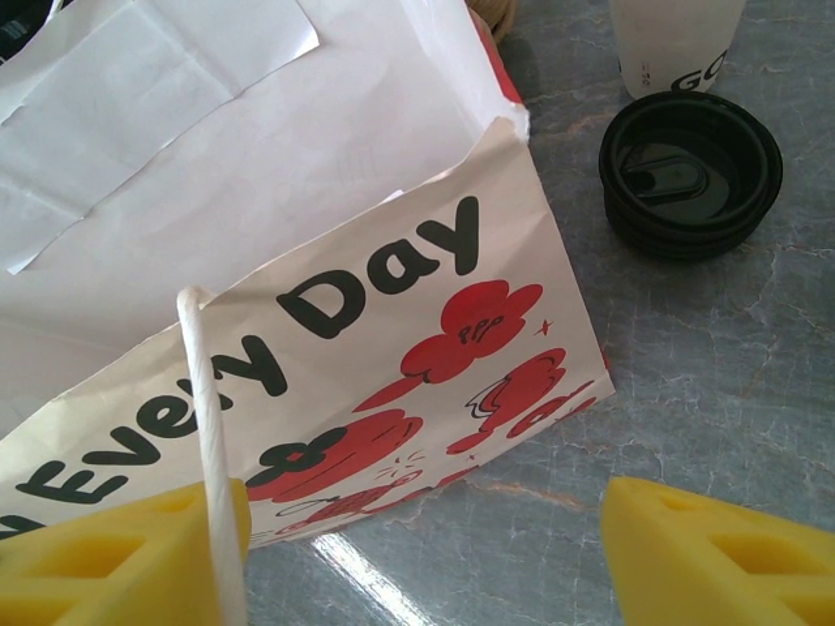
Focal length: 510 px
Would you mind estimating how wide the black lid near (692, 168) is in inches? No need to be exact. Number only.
4
